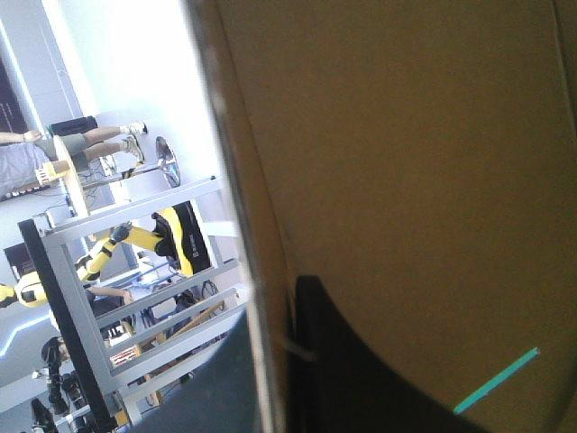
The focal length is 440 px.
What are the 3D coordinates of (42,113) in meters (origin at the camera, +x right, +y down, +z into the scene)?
(-2.082, -0.697, 3.872)

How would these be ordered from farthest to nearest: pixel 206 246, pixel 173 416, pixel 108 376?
pixel 206 246, pixel 108 376, pixel 173 416

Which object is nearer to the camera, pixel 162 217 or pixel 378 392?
pixel 378 392

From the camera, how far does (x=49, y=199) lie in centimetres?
364.6

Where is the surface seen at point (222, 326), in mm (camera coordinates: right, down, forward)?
(-256, 537, 1818)

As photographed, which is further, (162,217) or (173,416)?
(162,217)

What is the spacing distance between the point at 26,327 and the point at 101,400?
2.78 meters

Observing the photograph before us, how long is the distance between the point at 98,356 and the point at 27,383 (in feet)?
9.63

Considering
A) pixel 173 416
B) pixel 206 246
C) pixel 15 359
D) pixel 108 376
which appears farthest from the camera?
pixel 15 359

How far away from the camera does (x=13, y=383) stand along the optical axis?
374.5 cm

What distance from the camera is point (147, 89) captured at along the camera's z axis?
3078 millimetres

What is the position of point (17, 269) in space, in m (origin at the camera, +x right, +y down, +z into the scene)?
(-2.043, 0.574, 3.444)

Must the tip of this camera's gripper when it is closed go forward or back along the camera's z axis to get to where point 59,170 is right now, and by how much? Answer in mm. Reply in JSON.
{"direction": "forward", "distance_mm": 2529}

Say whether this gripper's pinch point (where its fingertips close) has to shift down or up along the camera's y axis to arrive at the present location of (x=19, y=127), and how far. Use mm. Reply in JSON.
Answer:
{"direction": "up", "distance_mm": 596}

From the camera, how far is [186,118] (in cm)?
272.6

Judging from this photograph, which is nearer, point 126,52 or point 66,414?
point 66,414

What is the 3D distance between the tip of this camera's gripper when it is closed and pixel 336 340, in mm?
37

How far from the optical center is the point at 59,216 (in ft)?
11.92

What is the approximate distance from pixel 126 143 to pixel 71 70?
3.367 feet

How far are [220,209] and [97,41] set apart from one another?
1788 mm

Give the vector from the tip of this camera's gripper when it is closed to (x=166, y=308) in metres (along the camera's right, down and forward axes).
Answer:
(-0.893, 0.825, 3.243)

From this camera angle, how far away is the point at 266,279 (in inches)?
4.26

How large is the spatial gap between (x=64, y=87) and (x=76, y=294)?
307.4 cm

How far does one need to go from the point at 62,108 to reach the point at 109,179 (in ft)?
3.79

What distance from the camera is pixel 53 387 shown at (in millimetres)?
1967

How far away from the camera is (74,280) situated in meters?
1.44

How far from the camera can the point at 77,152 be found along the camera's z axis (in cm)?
279.7
